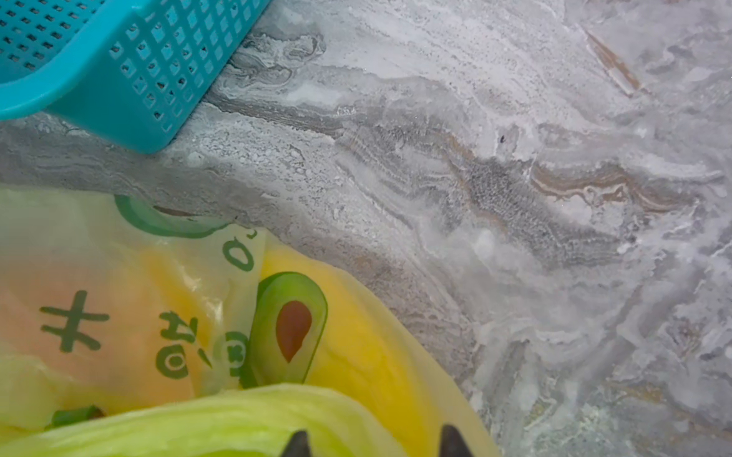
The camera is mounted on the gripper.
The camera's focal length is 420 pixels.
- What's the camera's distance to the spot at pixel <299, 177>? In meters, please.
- Approx. 0.25 m
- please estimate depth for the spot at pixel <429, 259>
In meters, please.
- Approx. 0.23 m
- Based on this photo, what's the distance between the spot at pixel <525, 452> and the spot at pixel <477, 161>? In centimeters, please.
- Approx. 14 cm
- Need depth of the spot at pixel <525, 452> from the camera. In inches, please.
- Approx. 8 in
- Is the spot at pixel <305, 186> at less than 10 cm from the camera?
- Nope
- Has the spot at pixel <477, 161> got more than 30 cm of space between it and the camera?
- Nope
